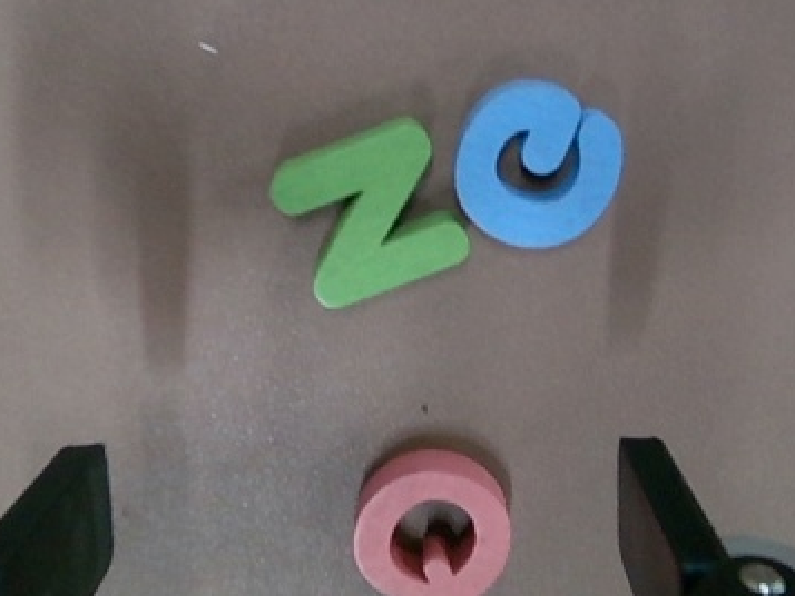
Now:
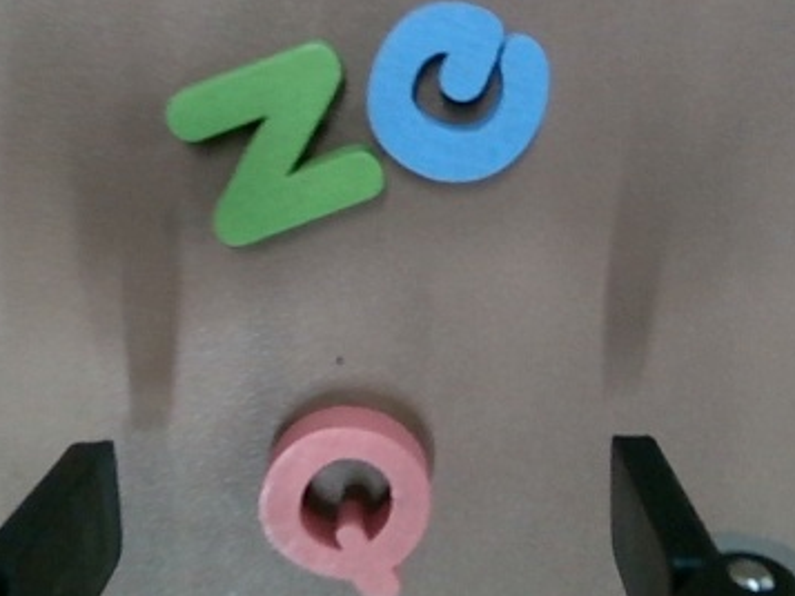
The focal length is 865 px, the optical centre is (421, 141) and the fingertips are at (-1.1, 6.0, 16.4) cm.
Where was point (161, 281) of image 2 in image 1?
[260, 338]
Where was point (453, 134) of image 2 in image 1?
[533, 205]
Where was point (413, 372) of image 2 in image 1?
[492, 418]
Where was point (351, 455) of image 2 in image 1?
[437, 496]
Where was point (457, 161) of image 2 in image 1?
[537, 229]
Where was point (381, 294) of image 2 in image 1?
[464, 347]
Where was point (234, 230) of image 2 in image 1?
[332, 293]
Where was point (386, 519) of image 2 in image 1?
[469, 554]
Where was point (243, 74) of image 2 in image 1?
[341, 153]
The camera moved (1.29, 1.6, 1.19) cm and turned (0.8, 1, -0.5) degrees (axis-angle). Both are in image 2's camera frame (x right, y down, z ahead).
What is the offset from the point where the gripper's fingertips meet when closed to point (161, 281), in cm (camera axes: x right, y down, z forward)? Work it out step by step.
In image 1: (260, 338)
Lens distortion: small
Without the rotation = (260, 338) rotated by (-0.8, -1, 0.5) degrees = (242, 350)
Parallax in x = 242 − 161 = 81 px
Pixels from centre = 242 − 421 = -179 px
Depth = (focal length × move right − pixels from centre × move ahead) ÷ parallax = (865 × 1.29 − (-179) × 1.19) ÷ 81 = (1115.85 − (-213.01)) ÷ 81 = 1328.86 ÷ 81 = 16.4 cm
Right of the camera = (x − centre x) × depth ÷ focal length = (161 − 421) × 16.4 ÷ 865 = -4.9 cm
Down from the camera = (y − centre y) × depth ÷ focal length = (281 − 141) × 16.4 ÷ 865 = 2.7 cm
Offset = (right, down, depth) − fingertips = (-4.9, 2.7, 16.4) − (-1.1, 6.0, 16.4) = (-3.8, -3.3, 0.0) cm
Would the fingertips close on that exact spot? no
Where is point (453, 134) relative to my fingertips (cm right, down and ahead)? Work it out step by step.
In image 1: (533, 205)
Lens distortion: small
Without the rotation = (533, 205) rotated by (-0.8, -1, 0.5) degrees = (517, 218)
Parallax in y = 218 − 134 = 84 px
Pixels from centre = 218 − 141 = 77 px
Depth = (focal length × move down − pixels from centre × move ahead) ÷ parallax = (865 × 1.6 − 77 × 1.19) ÷ 84 = (1384 − 91.63) ÷ 84 = 1292.37 ÷ 84 = 15.4 cm
Right of the camera = (x − centre x) × depth ÷ focal length = (453 − 421) × 15.4 ÷ 865 = 0.6 cm
Down from the camera = (y − centre y) × depth ÷ focal length = (134 − 141) × 15.4 ÷ 865 = -0.1 cm
Offset = (right, down, depth) − fingertips = (0.6, -0.1, 15.4) − (-1.1, 6.0, 16.4) = (1.7, -6.1, -1.0) cm
Would the fingertips close on that exact spot? no
